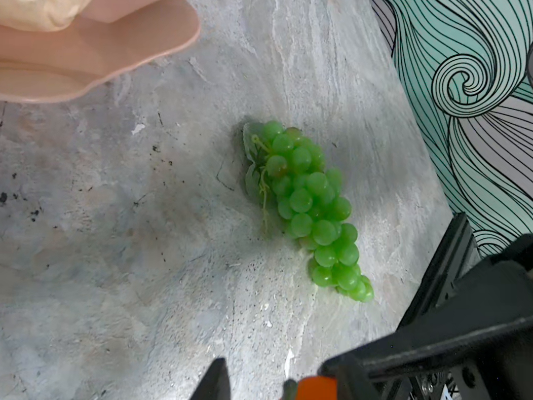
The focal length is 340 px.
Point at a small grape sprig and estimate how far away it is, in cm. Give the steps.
Position in the image: (291, 177)
Edges: (277, 121), (324, 286)
Apparent span = √((324 − 277)² + (286 − 121)²) = 172 px
Real span ≈ 14.7 cm
Distance = focal length × real span / apparent span = 340 × 14.7 / 172 = 29.1 cm
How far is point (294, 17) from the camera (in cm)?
42.3
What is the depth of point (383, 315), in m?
0.39
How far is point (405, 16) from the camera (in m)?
0.67
